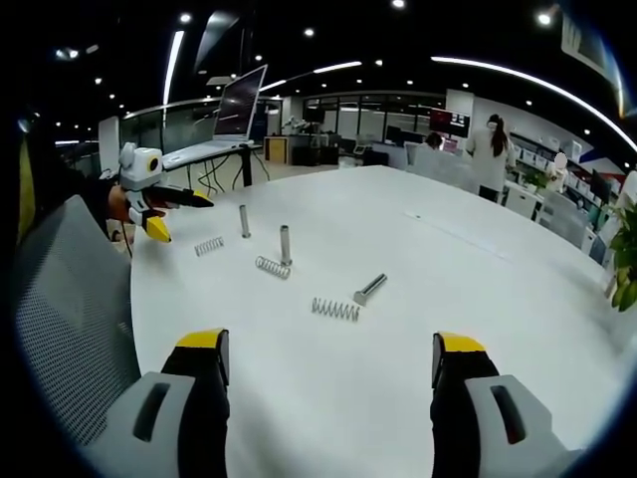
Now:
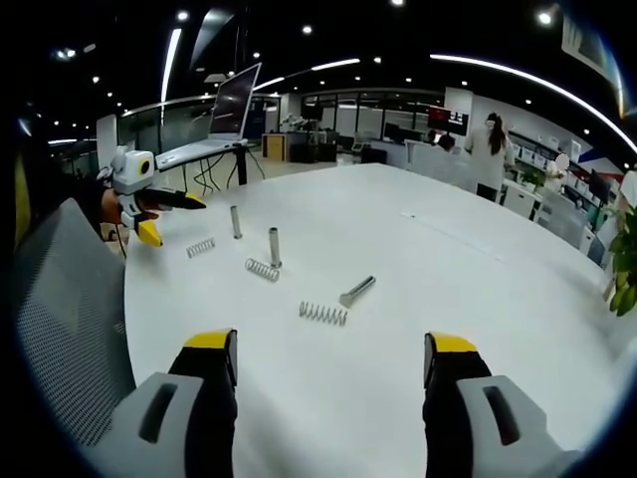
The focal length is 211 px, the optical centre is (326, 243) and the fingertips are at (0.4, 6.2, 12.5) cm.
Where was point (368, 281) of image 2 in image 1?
[380, 279]
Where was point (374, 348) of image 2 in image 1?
[386, 344]
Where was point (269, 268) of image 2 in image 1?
[279, 266]
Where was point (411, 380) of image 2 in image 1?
[420, 379]
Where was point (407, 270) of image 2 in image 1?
[414, 269]
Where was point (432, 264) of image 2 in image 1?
[438, 263]
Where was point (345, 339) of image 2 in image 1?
[355, 336]
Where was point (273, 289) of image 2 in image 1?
[283, 286]
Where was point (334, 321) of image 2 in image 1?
[347, 316]
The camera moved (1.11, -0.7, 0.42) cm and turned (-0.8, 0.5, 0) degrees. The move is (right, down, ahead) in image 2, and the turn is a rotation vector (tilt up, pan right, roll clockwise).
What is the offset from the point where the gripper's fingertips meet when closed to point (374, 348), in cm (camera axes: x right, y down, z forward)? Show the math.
Same point in image 1: (386, 344)
Lens distortion: too large to triangulate
Depth ≈ 19.2 cm
Right of the camera ≈ 4.9 cm
Down from the camera ≈ 10.6 cm
From the fingertips = (right, down, depth) − fingertips = (4.9, 10.6, 19.2) − (0.4, 6.2, 12.5) = (4.5, 4.4, 6.7) cm
Is that point where the fingertips would close? no
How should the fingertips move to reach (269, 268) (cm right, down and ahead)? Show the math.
Same point in image 1: (279, 266)
Lens distortion: small
With the camera's turn undone = (279, 266) rotated by (0.8, -0.5, 0) degrees = (277, 263)
Shift in x = 277 − 269 = 8 px, too small to triangulate
Depth ≈ 29.2 cm
Right of the camera ≈ -8.1 cm
Down from the camera ≈ 3.5 cm
From the fingertips = (right, down, depth) − fingertips = (-8.1, 3.5, 29.2) − (0.4, 6.2, 12.5) = (-8.5, -2.7, 16.7) cm
Is that point where the fingertips would close? no
